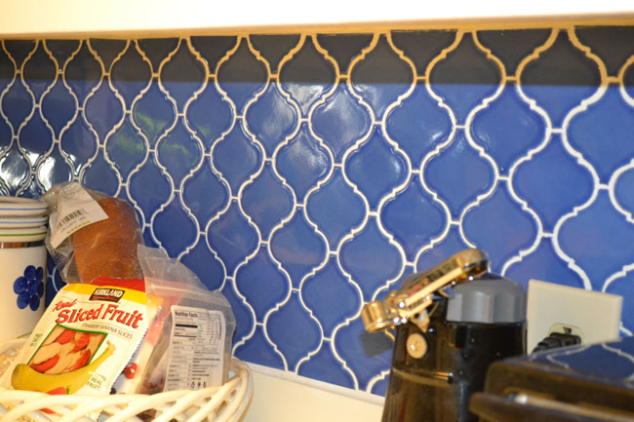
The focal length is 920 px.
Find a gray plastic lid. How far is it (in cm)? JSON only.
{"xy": [488, 301], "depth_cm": 65.6}
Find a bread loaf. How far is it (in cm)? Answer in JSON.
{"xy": [108, 244], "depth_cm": 94.3}
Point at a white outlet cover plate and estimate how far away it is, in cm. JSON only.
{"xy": [571, 312], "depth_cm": 76.5}
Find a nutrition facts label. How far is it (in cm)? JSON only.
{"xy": [195, 349], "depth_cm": 81.3}
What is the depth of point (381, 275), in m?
0.855
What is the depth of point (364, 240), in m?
0.863
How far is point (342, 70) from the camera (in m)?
0.863
